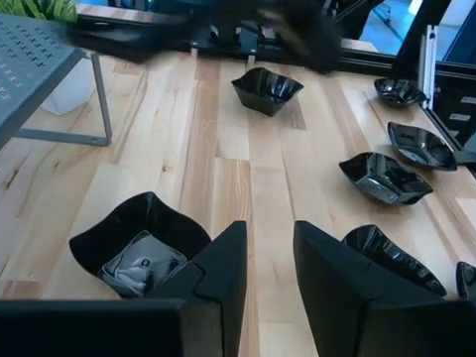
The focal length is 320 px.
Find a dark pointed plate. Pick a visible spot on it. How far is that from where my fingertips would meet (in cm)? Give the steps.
Where the fingertips would meet: at (272, 237), depth: about 11.0 cm
Dark pointed plate: at (385, 179), depth: about 37.6 cm
Ahead = object depth - fingertip depth = 37.6 - 11.0 = 26.6 cm
Right of the fingertips: about 15.7 cm
Down from the fingertips: about -2.1 cm
Straight-line distance = sqrt(ahead^2 + right^2 + down^2) = sqrt(26.6^2 + 15.7^2 + (-2.1)^2) = 31.0 cm
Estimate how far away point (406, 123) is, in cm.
51.7
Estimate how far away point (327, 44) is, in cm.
19.9
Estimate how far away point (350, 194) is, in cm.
38.0
